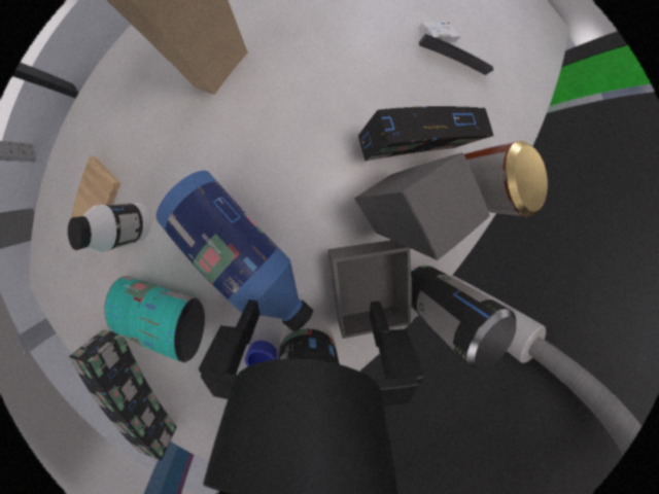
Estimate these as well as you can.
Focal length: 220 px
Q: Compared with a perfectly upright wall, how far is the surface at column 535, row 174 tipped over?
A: around 90°
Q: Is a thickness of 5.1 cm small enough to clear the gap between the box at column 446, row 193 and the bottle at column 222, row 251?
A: yes
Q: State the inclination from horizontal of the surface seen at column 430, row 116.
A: around 0°
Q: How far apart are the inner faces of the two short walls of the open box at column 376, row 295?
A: around 7.6 cm
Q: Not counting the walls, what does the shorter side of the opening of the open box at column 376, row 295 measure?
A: around 6.6 cm
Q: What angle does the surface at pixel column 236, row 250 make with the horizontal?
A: around 28°
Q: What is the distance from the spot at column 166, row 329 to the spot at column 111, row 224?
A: around 11.4 cm
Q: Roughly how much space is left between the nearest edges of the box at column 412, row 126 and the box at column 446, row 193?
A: around 1.9 cm
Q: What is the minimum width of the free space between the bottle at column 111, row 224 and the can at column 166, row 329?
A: around 3.6 cm
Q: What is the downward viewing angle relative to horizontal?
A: around 78°
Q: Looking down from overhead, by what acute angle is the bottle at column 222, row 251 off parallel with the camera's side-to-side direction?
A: around 48°
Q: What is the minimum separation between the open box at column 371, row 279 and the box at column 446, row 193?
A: around 1.0 cm
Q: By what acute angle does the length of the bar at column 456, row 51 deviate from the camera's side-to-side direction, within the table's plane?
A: around 5°
